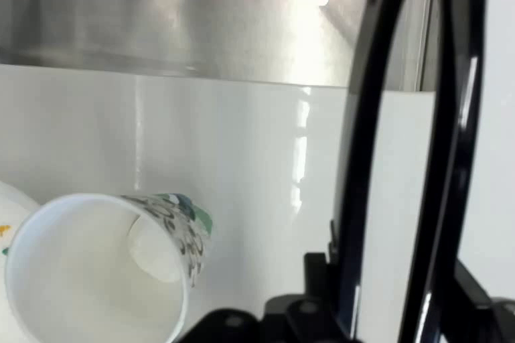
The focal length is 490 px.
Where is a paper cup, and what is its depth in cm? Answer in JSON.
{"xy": [106, 255], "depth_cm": 31.5}
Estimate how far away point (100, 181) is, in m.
0.338
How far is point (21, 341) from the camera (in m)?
0.363
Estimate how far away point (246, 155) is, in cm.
32.6
